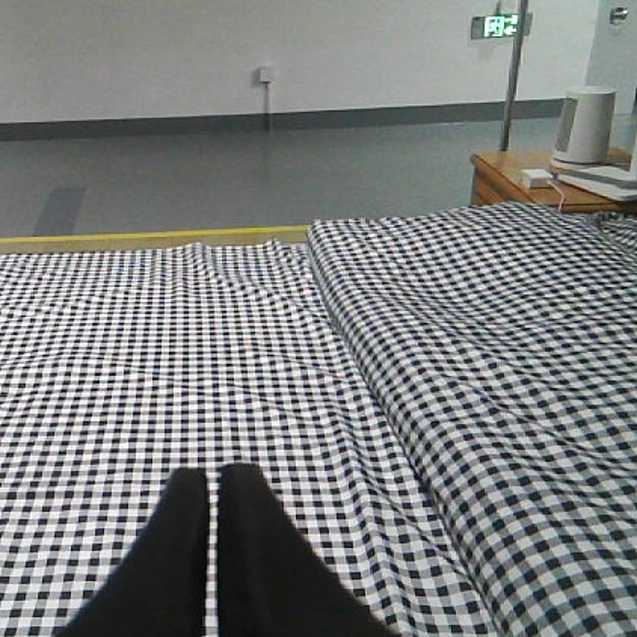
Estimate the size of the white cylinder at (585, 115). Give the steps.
Real size ~ 17.7 cm
Edge pixels: (579, 162), (589, 86)
Size in the image = sqrt((589 - 579)**2 + (162 - 86)**2) = 77 px
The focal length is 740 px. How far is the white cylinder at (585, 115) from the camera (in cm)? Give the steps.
Depth = focal length * real size / size in the image = 740 * 17.7 / 77 = 170.1 cm
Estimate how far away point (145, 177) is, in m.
3.723
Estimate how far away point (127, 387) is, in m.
1.009
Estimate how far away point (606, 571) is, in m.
0.584
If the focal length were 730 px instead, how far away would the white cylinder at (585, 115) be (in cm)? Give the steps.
Depth = focal length * real size / size in the image = 730 * 17.7 / 77 = 167.8 cm
